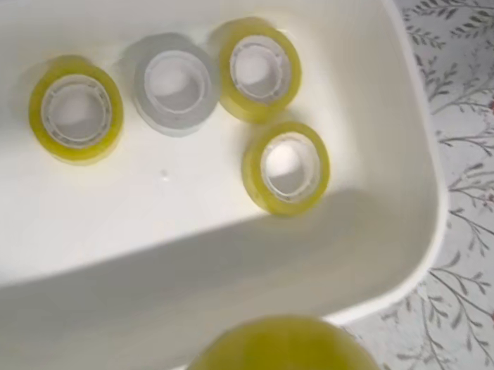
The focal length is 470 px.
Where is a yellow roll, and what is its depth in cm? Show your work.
Pixel: (73, 103)
Edges: (50, 154), (104, 71)
Apparent size = √((104 − 50)² + (154 − 71)²) = 99 px
Real size ≈ 4.9 cm
Depth = focal length × real size / apparent size = 470 × 4.9 / 99 = 23.3 cm
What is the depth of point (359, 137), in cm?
27.5
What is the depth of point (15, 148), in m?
0.253
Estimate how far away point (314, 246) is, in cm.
27.2
